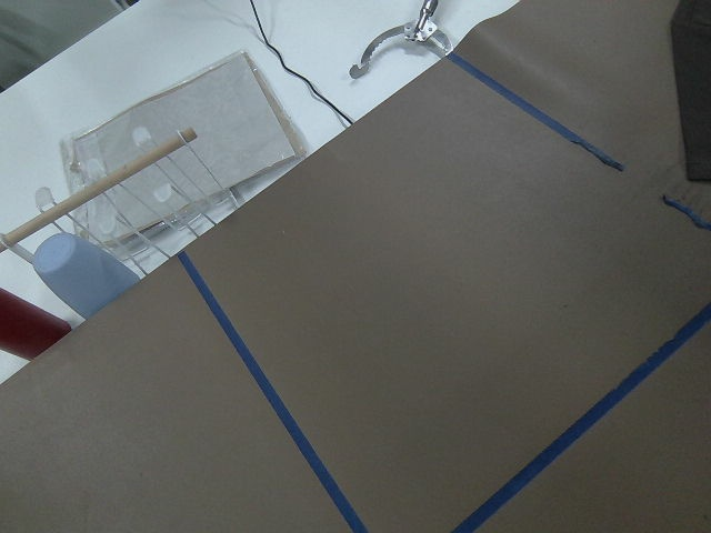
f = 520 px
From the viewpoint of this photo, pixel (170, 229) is 73.9 centimetres away.
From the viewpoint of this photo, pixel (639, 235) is 47.9 centimetres away.
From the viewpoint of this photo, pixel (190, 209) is 73.8 centimetres away.
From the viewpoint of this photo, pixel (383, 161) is 58.4 centimetres away.
